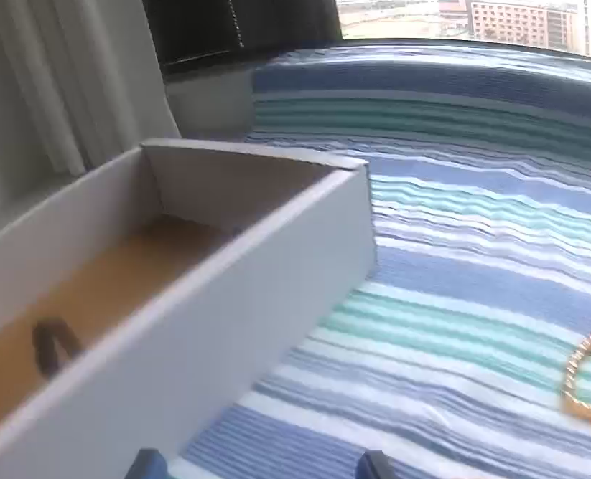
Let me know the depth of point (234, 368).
approx. 28.4 cm

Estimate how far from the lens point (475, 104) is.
approx. 60.4 cm

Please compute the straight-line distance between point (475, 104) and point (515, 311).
approx. 39.5 cm

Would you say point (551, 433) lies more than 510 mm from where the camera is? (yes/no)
no

